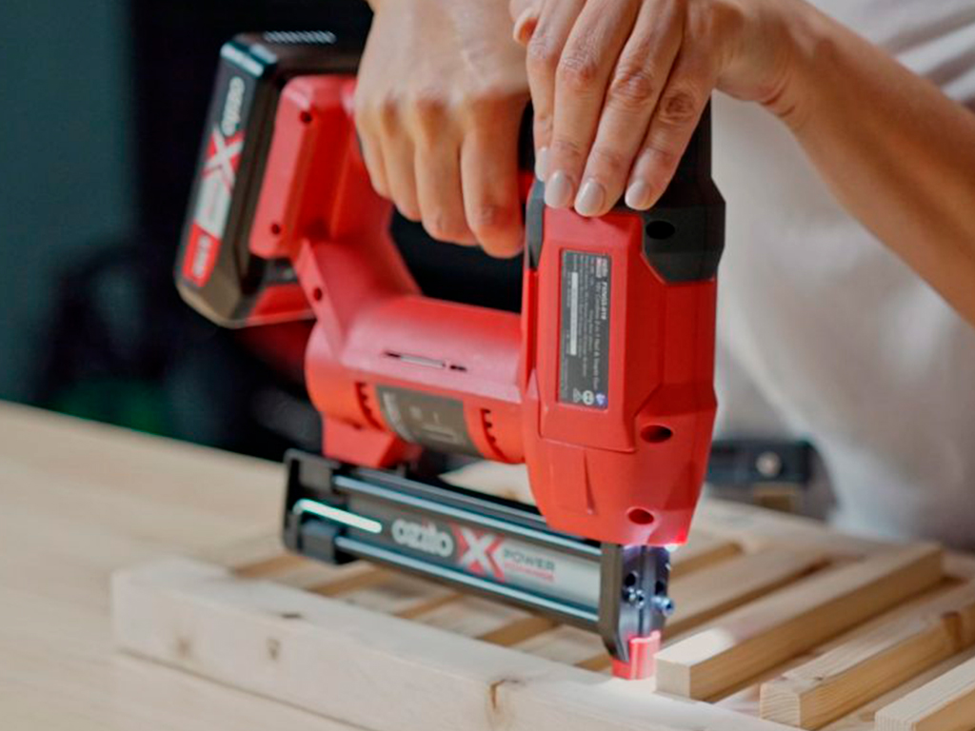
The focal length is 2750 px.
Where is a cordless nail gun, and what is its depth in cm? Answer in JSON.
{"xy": [463, 359], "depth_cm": 119.2}
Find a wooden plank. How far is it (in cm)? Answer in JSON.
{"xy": [794, 620], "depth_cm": 117.2}
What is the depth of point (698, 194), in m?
1.077
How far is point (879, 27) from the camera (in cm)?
128.9
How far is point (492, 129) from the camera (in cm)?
113.2
